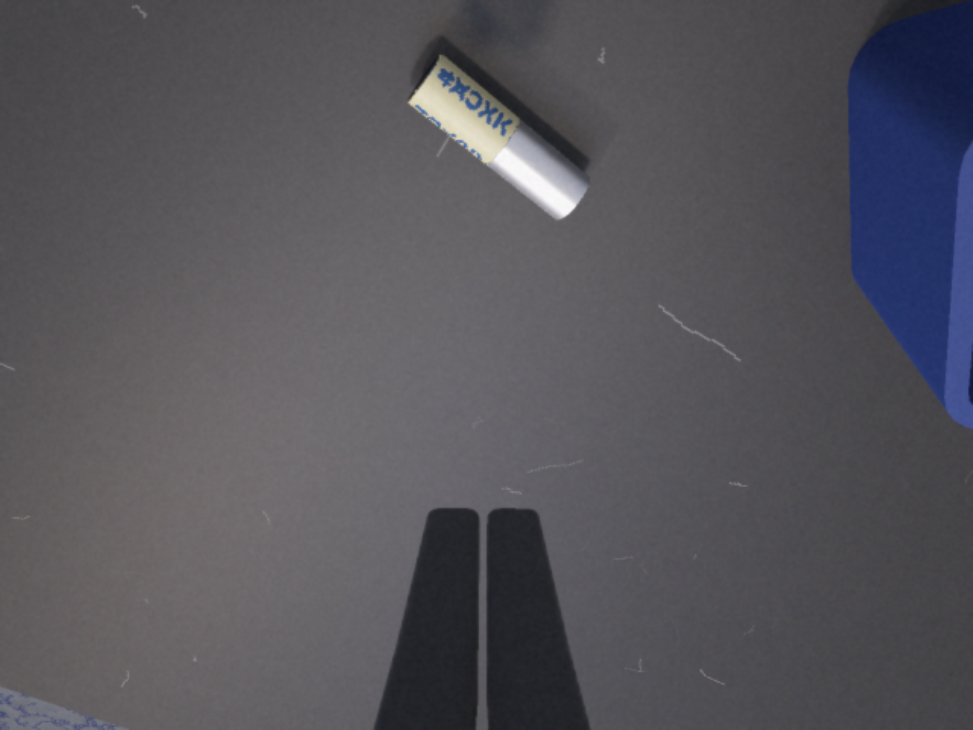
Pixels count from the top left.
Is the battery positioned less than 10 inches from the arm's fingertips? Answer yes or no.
Yes
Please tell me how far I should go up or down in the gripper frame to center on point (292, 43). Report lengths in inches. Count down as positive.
-2.4
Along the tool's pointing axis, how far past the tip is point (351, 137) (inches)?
4.9
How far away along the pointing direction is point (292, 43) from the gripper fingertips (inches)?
4.8
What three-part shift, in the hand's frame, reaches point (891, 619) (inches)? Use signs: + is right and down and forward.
[6.6, 6.2, 5.7]
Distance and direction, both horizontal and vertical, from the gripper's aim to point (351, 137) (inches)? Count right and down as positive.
[-1.4, -1.4]
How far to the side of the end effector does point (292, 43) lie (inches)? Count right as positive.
-1.9
